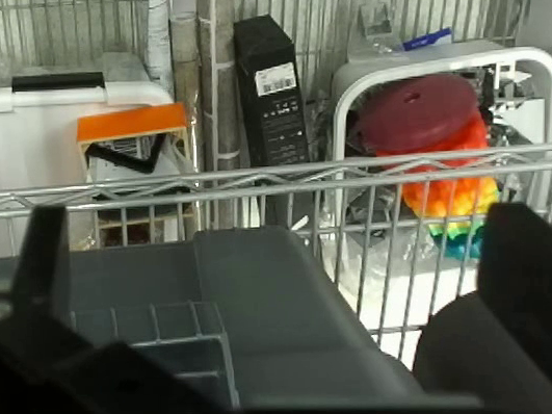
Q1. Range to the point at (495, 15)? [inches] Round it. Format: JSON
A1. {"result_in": 48}

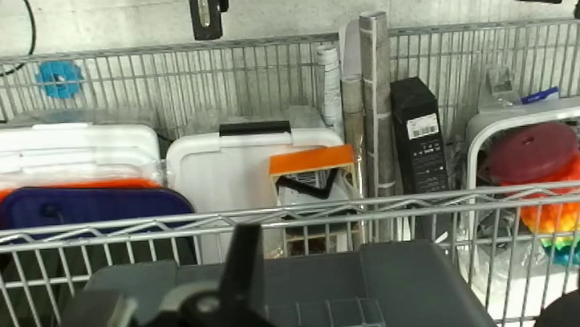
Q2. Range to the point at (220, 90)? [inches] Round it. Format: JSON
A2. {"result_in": 45}

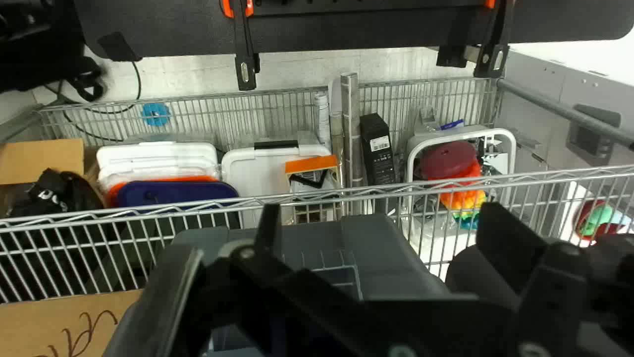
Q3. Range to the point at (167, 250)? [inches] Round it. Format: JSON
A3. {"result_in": 20}

